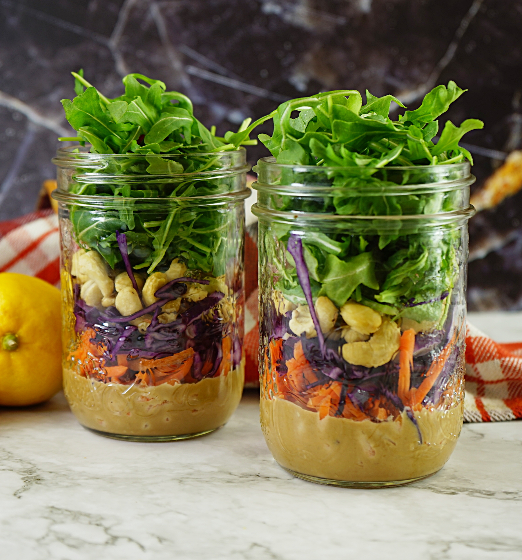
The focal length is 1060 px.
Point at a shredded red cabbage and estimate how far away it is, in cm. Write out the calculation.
Pixel: (304, 282)
Opposite edges: (292, 233), (323, 354)
Apparent size = sqrt((323 - 292)^2 + (354 - 233)^2) = 125 px
Actual size ≈ 4.9 cm
Depth = focal length * actual size / apparent size = 1060 * 4.9 / 125 = 41.6 cm
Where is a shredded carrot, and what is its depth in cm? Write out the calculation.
Pixel: (405, 363)
Opposite edges: (402, 402), (409, 329)
Apparent size = sqrt((409 - 402)^2 + (402 - 329)^2) = 73 px
Actual size ≈ 2.9 cm
Depth = focal length * actual size / apparent size = 1060 * 2.9 / 73 = 42.1 cm
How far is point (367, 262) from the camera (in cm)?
40.5
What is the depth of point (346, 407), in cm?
42.1
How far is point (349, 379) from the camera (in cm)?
41.8
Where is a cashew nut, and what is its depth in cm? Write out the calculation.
Pixel: (375, 346)
Opposite edges: (348, 362), (400, 332)
Apparent size = sqrt((400 - 348)^2 + (362 - 332)^2) = 60 px
Actual size ≈ 2.3 cm
Depth = focal length * actual size / apparent size = 1060 * 2.3 / 60 = 40.6 cm
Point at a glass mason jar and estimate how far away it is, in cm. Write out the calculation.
Pixel: (362, 318)
Opposite edges: (362, 168), (362, 487)
Apparent size = 487 - 168 = 319 px
Actual size ≈ 12.6 cm
Depth = focal length * actual size / apparent size = 1060 * 12.6 / 319 = 41.9 cm
